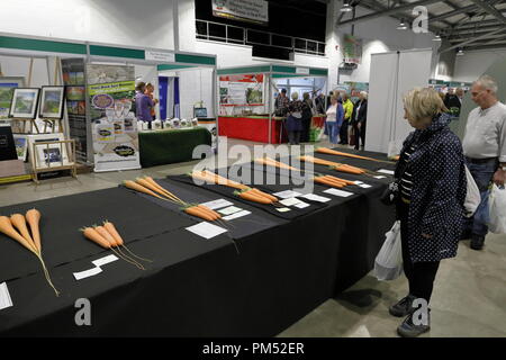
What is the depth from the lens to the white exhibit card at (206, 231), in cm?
160.8
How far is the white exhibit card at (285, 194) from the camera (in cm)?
218.2
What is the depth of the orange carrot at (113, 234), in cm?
152.0
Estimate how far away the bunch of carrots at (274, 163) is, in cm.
298.4
